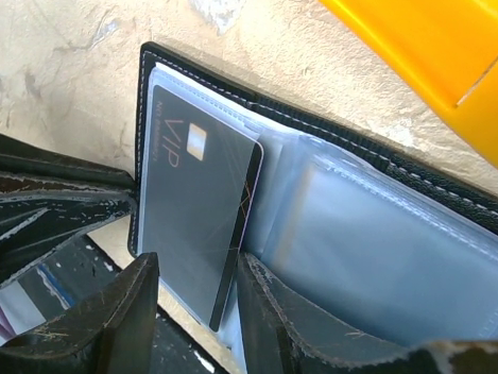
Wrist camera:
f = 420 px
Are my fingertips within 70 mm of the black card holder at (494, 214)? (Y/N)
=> N
